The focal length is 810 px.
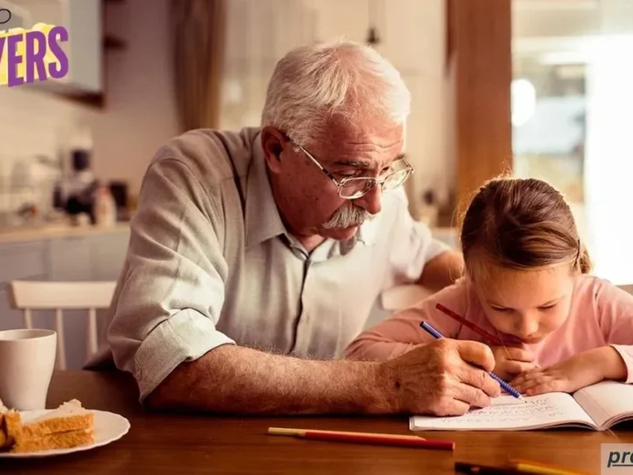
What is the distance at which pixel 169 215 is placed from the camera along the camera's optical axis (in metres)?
1.41

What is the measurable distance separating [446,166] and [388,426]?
4.76 meters

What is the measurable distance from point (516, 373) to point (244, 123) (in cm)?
471

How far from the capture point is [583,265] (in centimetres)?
146

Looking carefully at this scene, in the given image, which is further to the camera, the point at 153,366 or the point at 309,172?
the point at 309,172

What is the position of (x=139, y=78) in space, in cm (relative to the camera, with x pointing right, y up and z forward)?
(-127, 115, 585)

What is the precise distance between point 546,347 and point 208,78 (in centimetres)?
462

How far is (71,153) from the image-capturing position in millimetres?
4993

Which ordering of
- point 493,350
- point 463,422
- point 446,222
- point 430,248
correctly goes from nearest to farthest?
point 463,422 < point 493,350 < point 430,248 < point 446,222

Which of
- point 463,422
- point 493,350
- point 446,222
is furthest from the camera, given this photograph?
point 446,222

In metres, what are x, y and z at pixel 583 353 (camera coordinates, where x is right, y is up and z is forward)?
(0.42, -0.18, 1.26)

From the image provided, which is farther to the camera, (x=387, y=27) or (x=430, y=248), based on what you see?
(x=387, y=27)

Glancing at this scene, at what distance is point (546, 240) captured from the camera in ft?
4.28

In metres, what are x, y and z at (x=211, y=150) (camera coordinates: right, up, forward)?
(-0.21, 0.17, 1.60)

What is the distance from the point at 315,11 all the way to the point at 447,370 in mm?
4994

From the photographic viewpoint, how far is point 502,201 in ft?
4.55

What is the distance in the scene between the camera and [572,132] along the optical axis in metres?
6.44

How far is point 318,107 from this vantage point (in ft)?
4.81

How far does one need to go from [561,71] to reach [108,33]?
3509 millimetres

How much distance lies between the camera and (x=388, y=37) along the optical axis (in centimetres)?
576

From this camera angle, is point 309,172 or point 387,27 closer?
point 309,172

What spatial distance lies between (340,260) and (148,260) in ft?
1.77

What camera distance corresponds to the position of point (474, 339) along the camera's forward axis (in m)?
1.47
